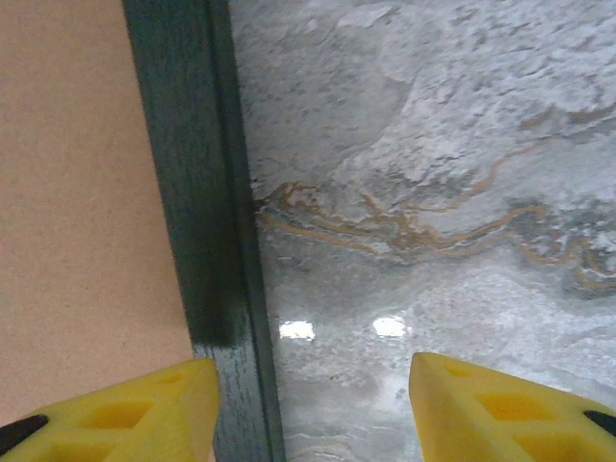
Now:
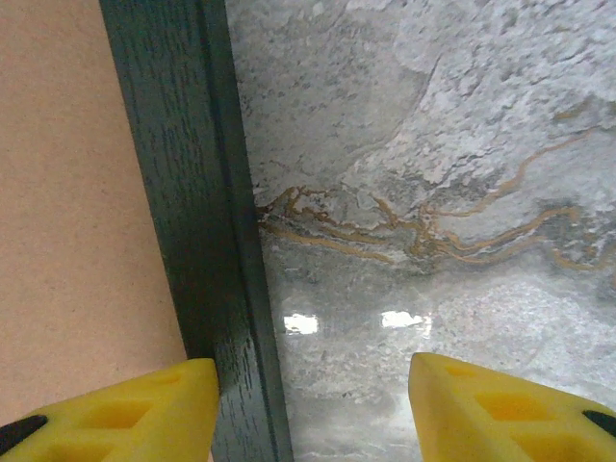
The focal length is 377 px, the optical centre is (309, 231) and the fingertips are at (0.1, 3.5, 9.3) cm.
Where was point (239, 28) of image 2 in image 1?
[242, 40]
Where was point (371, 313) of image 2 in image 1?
[356, 300]
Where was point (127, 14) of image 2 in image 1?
[148, 26]
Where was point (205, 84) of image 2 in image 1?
[212, 88]
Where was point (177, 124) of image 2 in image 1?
[187, 122]
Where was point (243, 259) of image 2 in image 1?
[242, 249]
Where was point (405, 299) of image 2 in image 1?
[388, 288]
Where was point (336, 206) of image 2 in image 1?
[326, 200]
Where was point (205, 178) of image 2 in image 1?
[210, 171]
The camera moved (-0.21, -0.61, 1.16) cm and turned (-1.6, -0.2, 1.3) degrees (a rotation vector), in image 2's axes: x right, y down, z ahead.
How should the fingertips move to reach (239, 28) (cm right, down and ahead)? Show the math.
Same point in image 1: (242, 40)
Lens distortion: small
With the camera's turn undone = (242, 40) rotated by (1.6, 0.2, -1.3) degrees = (238, 28)
Parallax in x = 238 - 239 = -1 px, too small to triangulate
Depth: about 9.1 cm
Right of the camera = (x - centre x) * depth / focal length = (239 - 309) * 9.1 / 377 = -1.7 cm
Down from the camera = (y - centre y) * depth / focal length = (28 - 231) * 9.1 / 377 = -4.9 cm
Offset = (right, down, depth) - fingertips = (-1.7, -4.9, 9.1) - (0.1, 3.5, 9.3) = (-1.8, -8.4, -0.2) cm
Is that point where the fingertips would close? no
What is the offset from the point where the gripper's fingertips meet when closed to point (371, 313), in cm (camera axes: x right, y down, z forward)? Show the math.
Same point in image 1: (356, 300)
Lens distortion: small
With the camera's turn undone = (356, 300) rotated by (1.6, 0.2, -1.3) degrees = (359, 288)
Parallax in y = 288 - 313 = -25 px
Pixels from centre = 288 - 231 = 57 px
Depth = (focal length * move down - pixels from centre * move ahead) / parallax = (377 * (-0.61) - 57 * 1.16) / (-25) = (-229.97 - 66.12) / (-25) = -296.09 / (-25) = 11.8 cm
Right of the camera = (x - centre x) * depth / focal length = (371 - 309) * 11.8 / 377 = 1.9 cm
Down from the camera = (y - centre y) * depth / focal length = (313 - 231) * 11.8 / 377 = 2.6 cm
Offset = (right, down, depth) - fingertips = (1.9, 2.6, 11.8) - (0.1, 3.5, 9.3) = (1.8, -0.9, 2.5) cm
Is that point where the fingertips would close? no
